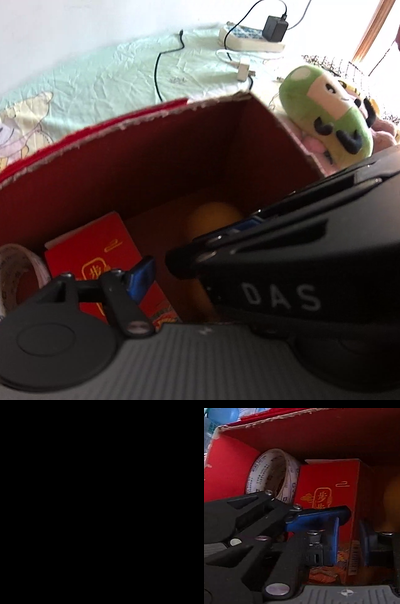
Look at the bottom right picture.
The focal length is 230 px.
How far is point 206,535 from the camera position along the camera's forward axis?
13.7 cm

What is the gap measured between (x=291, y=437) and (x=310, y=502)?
0.239 ft

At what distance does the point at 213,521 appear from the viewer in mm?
148

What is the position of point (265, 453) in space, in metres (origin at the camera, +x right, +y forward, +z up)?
(-0.050, 0.307, 0.069)

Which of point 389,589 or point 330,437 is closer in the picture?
point 389,589

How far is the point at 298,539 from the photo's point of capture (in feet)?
0.31

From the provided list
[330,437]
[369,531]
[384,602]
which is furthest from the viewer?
[330,437]

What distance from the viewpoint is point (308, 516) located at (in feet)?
0.57

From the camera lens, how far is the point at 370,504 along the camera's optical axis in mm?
242

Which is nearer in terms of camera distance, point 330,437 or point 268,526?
point 268,526

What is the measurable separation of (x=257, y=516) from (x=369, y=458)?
138mm

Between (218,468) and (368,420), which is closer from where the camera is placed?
(368,420)

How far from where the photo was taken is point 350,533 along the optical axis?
0.725ft

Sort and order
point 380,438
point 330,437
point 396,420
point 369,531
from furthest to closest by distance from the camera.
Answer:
point 330,437 → point 380,438 → point 396,420 → point 369,531

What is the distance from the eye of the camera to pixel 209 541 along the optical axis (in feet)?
0.44

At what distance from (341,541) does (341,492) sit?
0.05 m

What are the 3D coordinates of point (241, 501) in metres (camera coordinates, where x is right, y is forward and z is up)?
(-0.046, 0.172, 0.002)

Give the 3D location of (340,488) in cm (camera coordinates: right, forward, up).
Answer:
(3.9, 23.7, 1.8)

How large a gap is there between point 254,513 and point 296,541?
0.08 meters

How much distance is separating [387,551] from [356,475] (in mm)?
147

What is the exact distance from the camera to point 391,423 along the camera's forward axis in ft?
0.52

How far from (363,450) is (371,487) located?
4.3 cm

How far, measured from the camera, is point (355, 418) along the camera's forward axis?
6.51 inches
